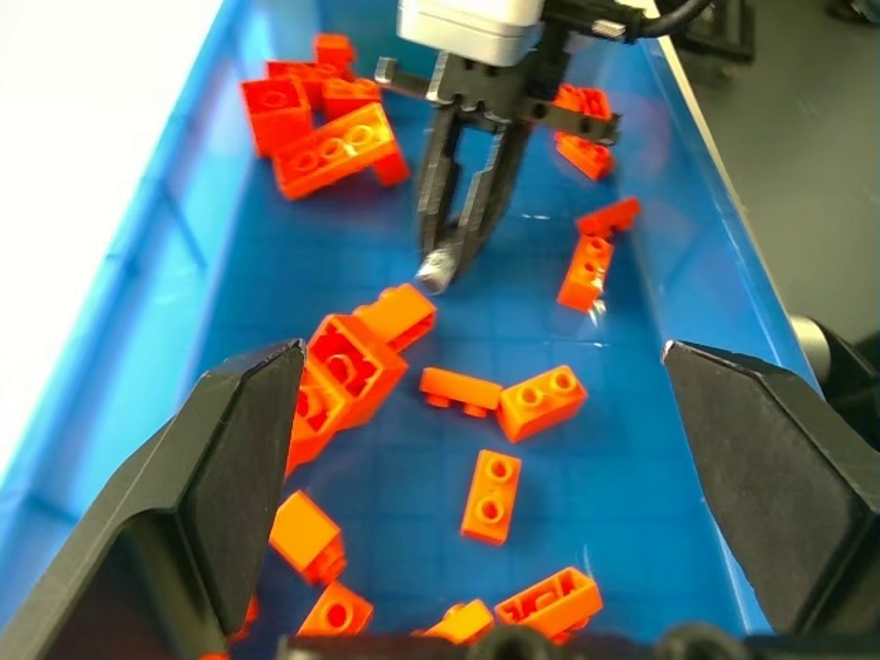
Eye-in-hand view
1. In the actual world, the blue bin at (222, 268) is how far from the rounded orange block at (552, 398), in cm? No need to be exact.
15 cm
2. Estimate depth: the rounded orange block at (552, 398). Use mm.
204 mm
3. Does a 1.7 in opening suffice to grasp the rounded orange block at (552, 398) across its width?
yes
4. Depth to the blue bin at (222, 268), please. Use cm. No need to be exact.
24 cm
